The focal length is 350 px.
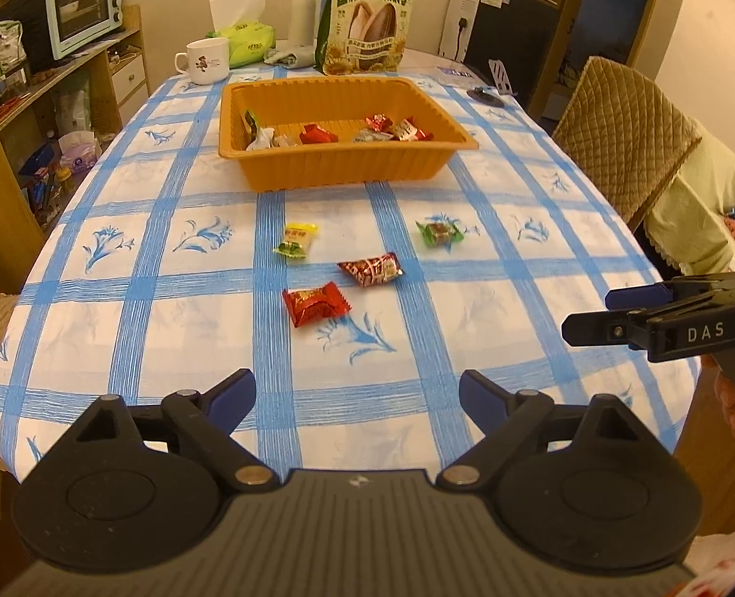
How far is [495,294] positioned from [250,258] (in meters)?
0.22

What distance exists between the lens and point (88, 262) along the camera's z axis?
0.27 metres

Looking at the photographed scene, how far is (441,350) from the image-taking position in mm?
271

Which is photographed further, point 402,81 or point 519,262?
point 402,81

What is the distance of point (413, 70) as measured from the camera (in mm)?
696

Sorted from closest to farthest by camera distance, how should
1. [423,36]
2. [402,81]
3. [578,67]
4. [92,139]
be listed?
[402,81] → [92,139] → [423,36] → [578,67]

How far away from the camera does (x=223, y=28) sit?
54.7 centimetres

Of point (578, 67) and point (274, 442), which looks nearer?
point (274, 442)

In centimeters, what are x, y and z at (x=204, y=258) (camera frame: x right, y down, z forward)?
(-14.6, -3.5, 29.1)

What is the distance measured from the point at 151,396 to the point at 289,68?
2.203 feet

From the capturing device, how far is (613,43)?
2653 mm

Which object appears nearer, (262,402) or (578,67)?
(262,402)

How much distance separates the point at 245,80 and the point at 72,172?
28.57 inches

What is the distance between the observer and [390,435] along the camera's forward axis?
0.739 ft

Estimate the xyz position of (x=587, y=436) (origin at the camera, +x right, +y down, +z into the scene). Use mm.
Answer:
(51, 32, 66)

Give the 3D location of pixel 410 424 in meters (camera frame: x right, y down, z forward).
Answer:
(0.030, 0.087, 0.232)

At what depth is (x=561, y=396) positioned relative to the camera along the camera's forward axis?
258 mm

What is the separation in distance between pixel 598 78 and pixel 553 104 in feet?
8.07

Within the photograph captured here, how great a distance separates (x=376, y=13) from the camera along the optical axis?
527mm

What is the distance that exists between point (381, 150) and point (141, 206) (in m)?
0.27

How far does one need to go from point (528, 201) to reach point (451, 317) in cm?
24.0

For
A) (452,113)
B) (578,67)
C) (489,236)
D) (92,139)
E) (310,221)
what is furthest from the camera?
(578,67)

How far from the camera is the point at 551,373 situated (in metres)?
0.27
